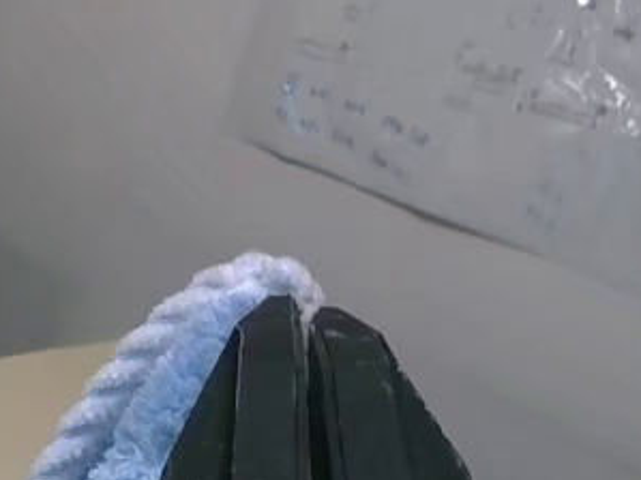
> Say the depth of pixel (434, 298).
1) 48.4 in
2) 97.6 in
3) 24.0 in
1
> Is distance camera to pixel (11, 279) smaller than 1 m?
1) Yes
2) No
2
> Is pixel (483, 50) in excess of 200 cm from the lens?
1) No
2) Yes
1
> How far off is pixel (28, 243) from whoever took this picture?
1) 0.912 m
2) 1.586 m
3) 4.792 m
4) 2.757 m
2
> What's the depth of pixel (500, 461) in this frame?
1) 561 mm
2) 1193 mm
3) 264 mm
2
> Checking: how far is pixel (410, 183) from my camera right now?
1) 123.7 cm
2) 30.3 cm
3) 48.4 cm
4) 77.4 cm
1
